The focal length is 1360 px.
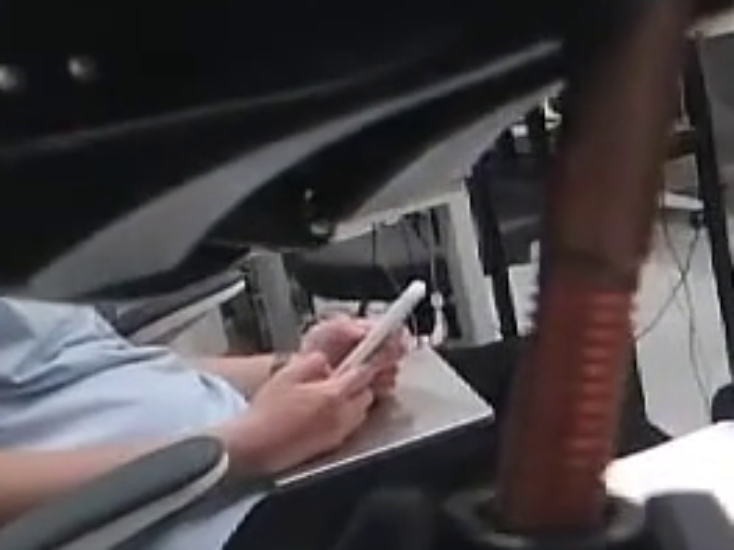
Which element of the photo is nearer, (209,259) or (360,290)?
(209,259)

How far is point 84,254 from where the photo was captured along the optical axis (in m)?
0.134

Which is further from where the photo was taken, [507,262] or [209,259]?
[507,262]

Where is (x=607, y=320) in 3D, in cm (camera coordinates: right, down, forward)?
(1.8, 0.4, 10.3)

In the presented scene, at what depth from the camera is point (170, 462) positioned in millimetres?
1162

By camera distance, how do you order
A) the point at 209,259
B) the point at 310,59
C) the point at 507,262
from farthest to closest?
1. the point at 507,262
2. the point at 209,259
3. the point at 310,59

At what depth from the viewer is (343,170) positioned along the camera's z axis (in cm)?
16.3

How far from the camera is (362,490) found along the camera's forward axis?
50.38 inches

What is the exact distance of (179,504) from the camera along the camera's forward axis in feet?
3.803

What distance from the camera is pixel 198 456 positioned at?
115.8 cm

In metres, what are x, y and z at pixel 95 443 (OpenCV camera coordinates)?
(-0.247, 0.154, 1.314)

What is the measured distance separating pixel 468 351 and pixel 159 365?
362mm

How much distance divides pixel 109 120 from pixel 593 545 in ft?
0.198

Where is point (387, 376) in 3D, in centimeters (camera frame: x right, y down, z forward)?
(2.2, 10.2, 138.6)

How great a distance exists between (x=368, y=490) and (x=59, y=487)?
0.269m

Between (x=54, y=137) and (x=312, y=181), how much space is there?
42mm

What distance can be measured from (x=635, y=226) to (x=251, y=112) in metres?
0.039

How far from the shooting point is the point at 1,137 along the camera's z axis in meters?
0.134

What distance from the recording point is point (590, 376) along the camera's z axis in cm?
10.3

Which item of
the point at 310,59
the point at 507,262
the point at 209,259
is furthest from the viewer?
the point at 507,262

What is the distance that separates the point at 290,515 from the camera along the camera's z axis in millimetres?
1273

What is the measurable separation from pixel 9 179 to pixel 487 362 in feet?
4.709
